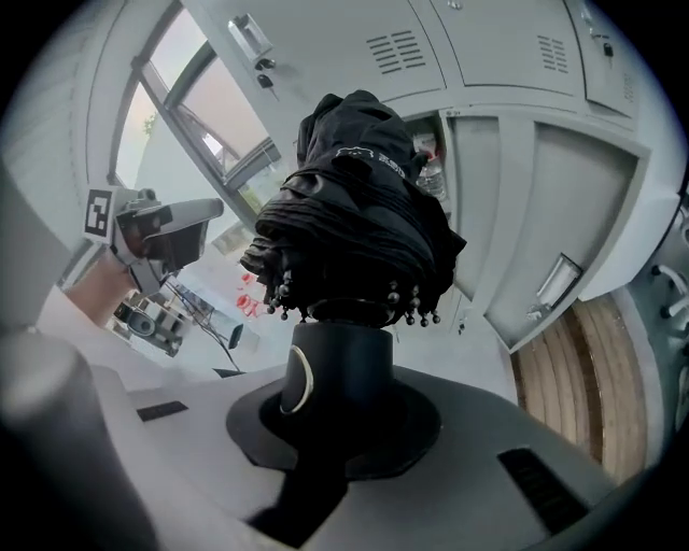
### Estimate the distance that separates the point at column 397, row 349 and the point at column 201, row 273. Give it in mm. Leave out the unit.
1334

### What distance is the point at column 451, row 319 from the camera at in mm? Leave out the unit.
598

### Which is further off, the point at column 271, row 187 or the point at column 473, row 379?
point at column 271, row 187

### Determine the additional camera distance of the point at column 253, row 342 over the point at column 201, row 273. Give it in mm. Leave out the unit.
319

### Find the distance between the point at column 453, row 209 and the camera. Give it in mm. Leave out the unit.
277

### Distance of the point at column 397, row 349 from the lens in mm? Leave out the unit.
853

